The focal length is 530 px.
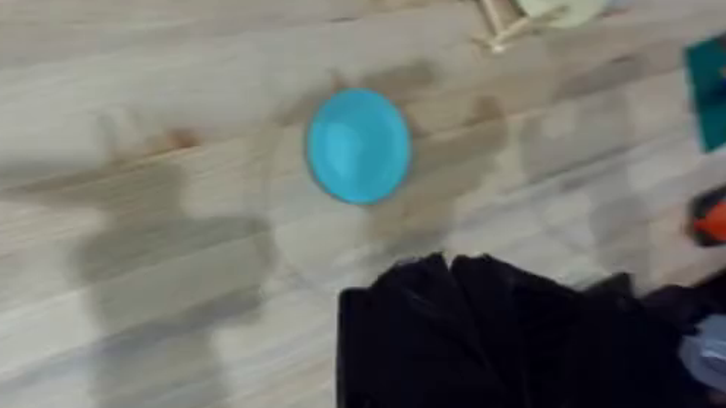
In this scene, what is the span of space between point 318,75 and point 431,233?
20.8 centimetres

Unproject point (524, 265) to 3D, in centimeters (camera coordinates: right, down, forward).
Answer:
(19.5, 7.5, 65.8)

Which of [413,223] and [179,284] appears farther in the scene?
[413,223]

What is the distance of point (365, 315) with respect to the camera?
6.12 inches

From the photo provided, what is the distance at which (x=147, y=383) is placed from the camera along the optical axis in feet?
1.458

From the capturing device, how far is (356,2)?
553 millimetres

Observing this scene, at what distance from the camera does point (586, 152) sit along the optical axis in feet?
2.326

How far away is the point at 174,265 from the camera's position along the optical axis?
0.459 m

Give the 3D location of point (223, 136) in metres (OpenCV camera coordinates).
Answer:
(-0.128, -0.062, 0.484)

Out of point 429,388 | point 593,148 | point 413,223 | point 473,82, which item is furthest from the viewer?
point 593,148

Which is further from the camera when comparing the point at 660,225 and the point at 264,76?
the point at 660,225

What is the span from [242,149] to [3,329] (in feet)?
0.802

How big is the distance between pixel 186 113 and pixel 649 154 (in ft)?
2.058

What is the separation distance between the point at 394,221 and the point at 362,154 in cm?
8.1

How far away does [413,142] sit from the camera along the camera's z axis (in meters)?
0.583

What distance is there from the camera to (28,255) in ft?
1.329

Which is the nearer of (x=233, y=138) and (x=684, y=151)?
(x=233, y=138)

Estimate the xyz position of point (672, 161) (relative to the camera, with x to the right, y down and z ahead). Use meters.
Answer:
(0.438, -0.059, 0.793)

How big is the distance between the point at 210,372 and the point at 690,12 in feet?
2.679

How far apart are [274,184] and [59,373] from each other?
0.799ft

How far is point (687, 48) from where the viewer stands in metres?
0.809

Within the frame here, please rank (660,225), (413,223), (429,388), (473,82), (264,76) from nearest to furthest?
(429,388) → (264,76) → (413,223) → (473,82) → (660,225)

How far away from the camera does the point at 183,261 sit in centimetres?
46.3
